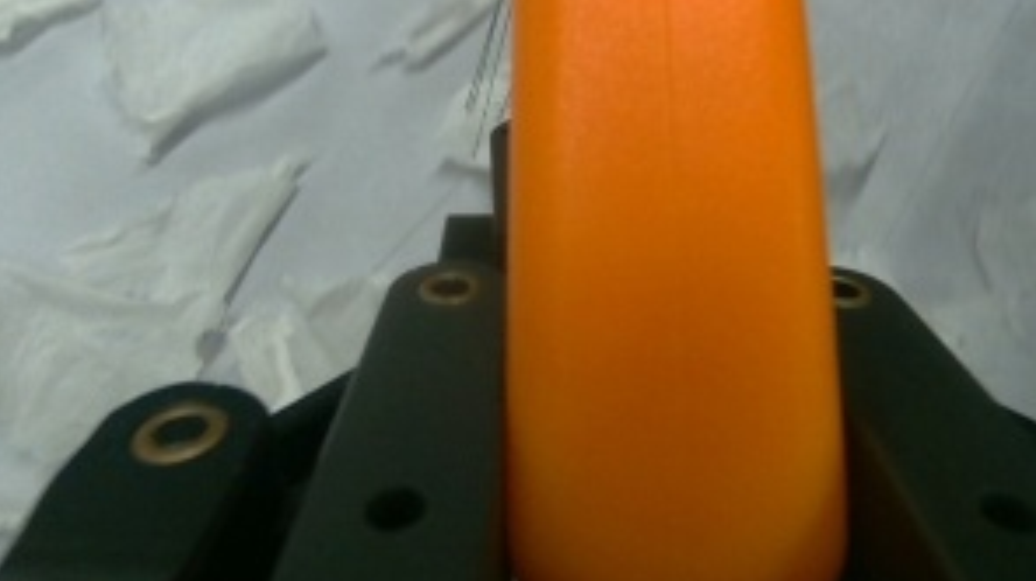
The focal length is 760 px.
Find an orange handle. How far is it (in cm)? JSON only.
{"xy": [677, 435], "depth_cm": 6.2}
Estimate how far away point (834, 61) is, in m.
0.219
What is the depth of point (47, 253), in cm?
16.3
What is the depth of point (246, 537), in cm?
6.1
